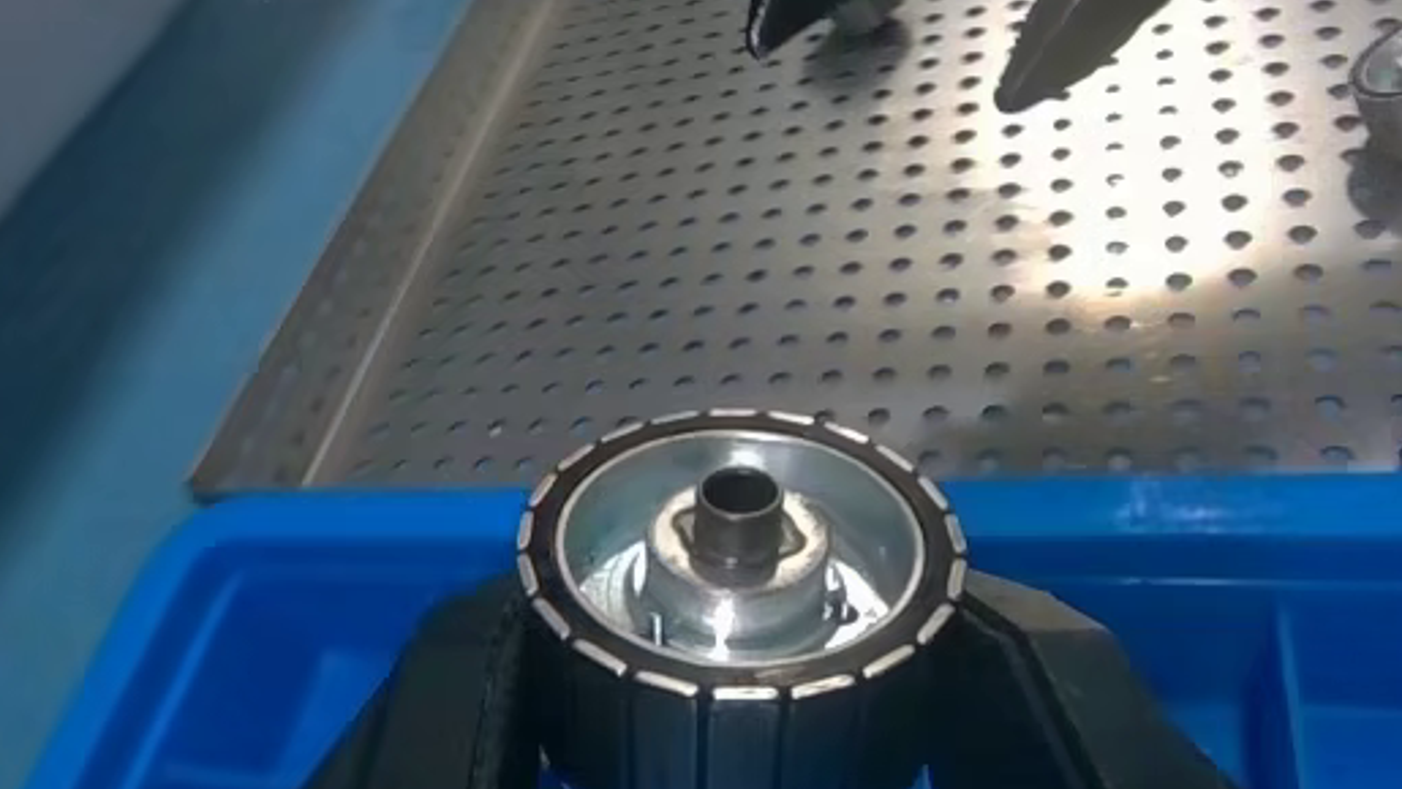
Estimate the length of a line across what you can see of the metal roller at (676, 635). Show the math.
Physical size ≈ 3.2 cm
Edge pixels: (534, 635), (937, 635)
Size in pixels = 937 - 534 = 403 px
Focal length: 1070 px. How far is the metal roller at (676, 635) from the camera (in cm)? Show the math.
Depth = focal length × physical size / size in pixels = 1070 × 3.2 / 403 = 8.5 cm
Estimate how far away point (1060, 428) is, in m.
0.268
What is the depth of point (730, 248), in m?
0.354
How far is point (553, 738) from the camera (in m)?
0.092
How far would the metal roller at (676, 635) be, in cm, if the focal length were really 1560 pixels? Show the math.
Depth = focal length × physical size / size in pixels = 1560 × 3.2 / 403 = 12.4 cm
